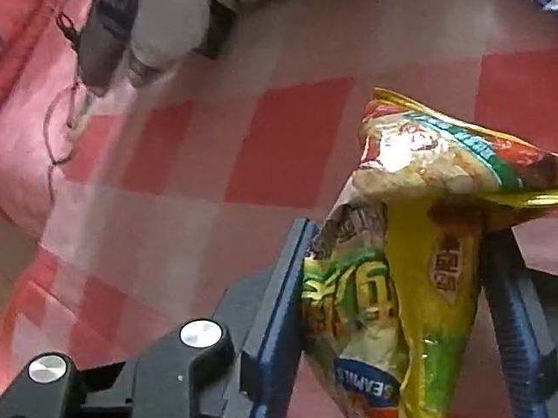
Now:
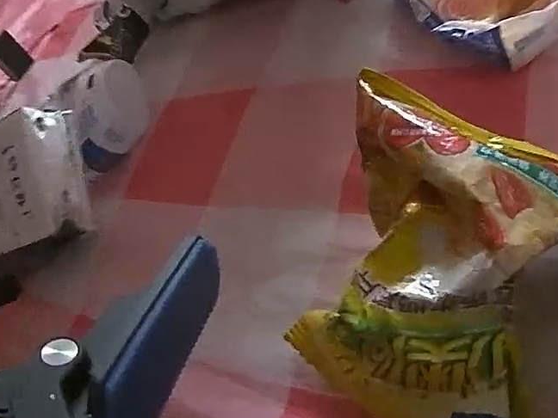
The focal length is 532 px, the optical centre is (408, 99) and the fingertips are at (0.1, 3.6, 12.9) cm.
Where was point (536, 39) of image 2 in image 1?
out of view
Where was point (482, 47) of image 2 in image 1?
out of view
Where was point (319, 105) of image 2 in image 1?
[428, 92]
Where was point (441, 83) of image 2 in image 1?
[555, 68]
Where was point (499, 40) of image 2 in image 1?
out of view
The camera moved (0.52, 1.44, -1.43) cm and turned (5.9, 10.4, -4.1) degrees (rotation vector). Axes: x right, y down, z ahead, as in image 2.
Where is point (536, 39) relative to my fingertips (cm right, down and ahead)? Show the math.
Same point in image 1: out of view, so can't triangulate
Depth by eye ≈ 16.3 cm
Right of the camera = (x − centre x) × depth / focal length = (536 − 408) × 16.3 / 532 = 3.9 cm
Down from the camera = (y − centre y) × depth / focal length = (39 − 99) × 16.3 / 532 = -1.8 cm
From the fingertips = (right, down, depth) − fingertips = (3.9, -1.8, 16.3) − (0.1, 3.6, 12.9) = (3.8, -5.4, 3.4) cm
Between the fingers? no
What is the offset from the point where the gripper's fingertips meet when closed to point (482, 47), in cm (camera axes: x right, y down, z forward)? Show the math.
Same point in image 1: out of view, so can't triangulate
Depth by eye ≈ 16.8 cm
Right of the camera = (x − centre x) × depth / focal length = (482 − 408) × 16.8 / 532 = 2.3 cm
Down from the camera = (y − centre y) × depth / focal length = (47 − 99) × 16.8 / 532 = -1.6 cm
From the fingertips = (right, down, depth) − fingertips = (2.3, -1.6, 16.8) − (0.1, 3.6, 12.9) = (2.2, -5.2, 3.9) cm
Between the fingers? no
